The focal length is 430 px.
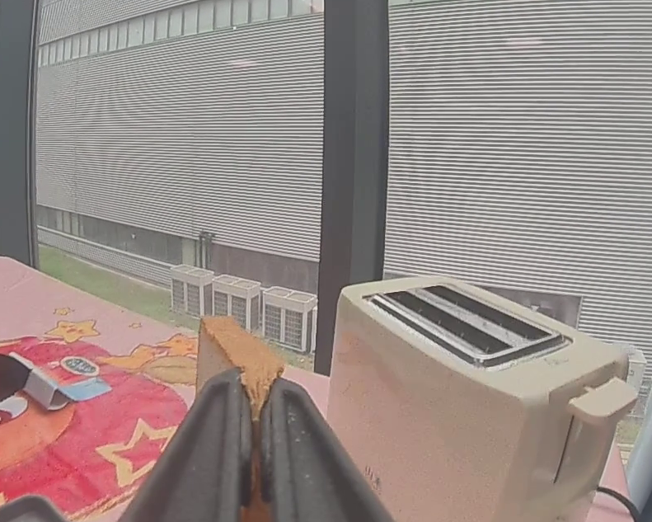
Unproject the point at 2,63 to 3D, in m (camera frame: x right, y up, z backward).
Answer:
(-1.259, 0.723, -1.249)

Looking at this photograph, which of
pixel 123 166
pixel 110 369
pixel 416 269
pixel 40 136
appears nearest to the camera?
pixel 110 369

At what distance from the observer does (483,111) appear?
0.729 metres

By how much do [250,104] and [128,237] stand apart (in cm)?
60.3

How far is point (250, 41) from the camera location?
913mm

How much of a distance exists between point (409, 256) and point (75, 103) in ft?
4.009

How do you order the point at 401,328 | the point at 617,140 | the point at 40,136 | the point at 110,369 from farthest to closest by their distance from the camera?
the point at 40,136, the point at 617,140, the point at 110,369, the point at 401,328

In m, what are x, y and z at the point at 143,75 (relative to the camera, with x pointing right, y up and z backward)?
(-0.524, 0.525, -1.083)

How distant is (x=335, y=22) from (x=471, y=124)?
309mm

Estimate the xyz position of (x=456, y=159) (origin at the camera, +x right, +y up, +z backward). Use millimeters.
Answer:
(243, 178, -771)

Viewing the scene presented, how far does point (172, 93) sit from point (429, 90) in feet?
2.268

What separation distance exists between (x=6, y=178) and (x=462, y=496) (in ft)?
5.972

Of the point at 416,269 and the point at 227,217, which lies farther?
the point at 227,217

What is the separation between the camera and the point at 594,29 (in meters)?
0.613

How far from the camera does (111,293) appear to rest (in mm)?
1333

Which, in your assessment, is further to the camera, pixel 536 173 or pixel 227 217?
pixel 227 217

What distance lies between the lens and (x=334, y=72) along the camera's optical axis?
2.377 feet

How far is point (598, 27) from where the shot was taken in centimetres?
60.9

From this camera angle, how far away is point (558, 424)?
0.781ft

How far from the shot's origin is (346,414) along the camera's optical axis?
1.291 feet

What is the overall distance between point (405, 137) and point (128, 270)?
0.939 meters

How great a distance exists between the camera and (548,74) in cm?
66.6

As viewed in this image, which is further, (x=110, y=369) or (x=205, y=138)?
(x=205, y=138)
